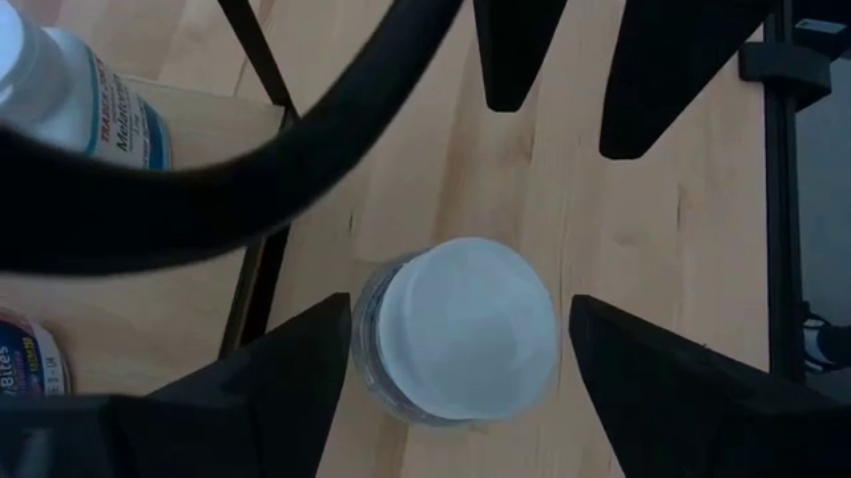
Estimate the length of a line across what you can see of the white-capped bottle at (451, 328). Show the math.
Actual size ≈ 4.7 cm
Edge pixels: (434, 247), (472, 421)
Size in the image = sqrt((472 - 434)^2 + (421 - 247)^2) = 178 px
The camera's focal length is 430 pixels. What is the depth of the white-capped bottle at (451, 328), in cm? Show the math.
Distance from the camera = focal length * actual size / size in the image = 430 * 4.7 / 178 = 11.4 cm
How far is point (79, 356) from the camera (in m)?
0.178
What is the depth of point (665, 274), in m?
0.250
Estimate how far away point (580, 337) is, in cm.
10.2
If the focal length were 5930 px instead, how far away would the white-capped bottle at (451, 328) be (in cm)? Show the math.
Distance from the camera = focal length * actual size / size in the image = 5930 * 4.7 / 178 = 156.6 cm
